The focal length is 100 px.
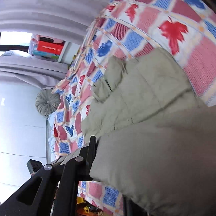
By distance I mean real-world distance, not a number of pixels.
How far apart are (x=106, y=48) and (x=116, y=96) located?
0.33m

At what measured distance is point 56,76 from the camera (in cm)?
112.9

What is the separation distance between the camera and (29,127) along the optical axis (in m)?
0.92

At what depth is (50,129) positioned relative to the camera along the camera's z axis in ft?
3.38

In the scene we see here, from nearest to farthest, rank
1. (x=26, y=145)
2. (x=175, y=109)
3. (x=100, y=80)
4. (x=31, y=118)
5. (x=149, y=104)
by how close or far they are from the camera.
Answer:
(x=175, y=109), (x=149, y=104), (x=100, y=80), (x=26, y=145), (x=31, y=118)

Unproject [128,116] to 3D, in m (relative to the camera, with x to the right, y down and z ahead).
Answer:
(0.062, 0.025, 0.309)

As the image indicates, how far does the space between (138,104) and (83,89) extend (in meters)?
0.47

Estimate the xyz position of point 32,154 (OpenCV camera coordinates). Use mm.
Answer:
(-811, 498, 806)

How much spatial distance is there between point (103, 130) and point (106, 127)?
1.14 inches

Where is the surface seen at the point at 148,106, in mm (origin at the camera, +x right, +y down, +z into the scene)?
(107, -5, 258)

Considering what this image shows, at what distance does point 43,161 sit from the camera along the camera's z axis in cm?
84.9

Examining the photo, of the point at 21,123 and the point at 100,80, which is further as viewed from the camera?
the point at 21,123

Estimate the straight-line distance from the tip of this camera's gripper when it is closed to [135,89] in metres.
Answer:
0.22

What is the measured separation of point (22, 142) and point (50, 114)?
19.07 inches

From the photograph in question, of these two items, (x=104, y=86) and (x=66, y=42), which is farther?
(x=66, y=42)

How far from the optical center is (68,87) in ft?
2.89

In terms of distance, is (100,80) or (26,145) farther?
(26,145)

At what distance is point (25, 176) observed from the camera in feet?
2.04

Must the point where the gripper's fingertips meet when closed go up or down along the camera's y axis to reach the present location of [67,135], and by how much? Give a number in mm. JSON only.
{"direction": "down", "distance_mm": 185}

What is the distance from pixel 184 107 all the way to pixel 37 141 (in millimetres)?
1269

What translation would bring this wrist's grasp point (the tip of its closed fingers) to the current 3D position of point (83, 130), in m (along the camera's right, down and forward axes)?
(-0.122, 0.082, 0.418)

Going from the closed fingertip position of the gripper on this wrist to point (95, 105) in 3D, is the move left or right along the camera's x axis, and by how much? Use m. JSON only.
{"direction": "left", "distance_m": 0.053}

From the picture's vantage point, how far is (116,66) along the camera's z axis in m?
0.36

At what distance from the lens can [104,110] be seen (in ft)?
1.39

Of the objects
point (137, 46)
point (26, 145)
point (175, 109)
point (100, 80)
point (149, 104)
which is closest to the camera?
point (175, 109)

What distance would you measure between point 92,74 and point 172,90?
475mm

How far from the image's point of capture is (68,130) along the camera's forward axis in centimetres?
78.8
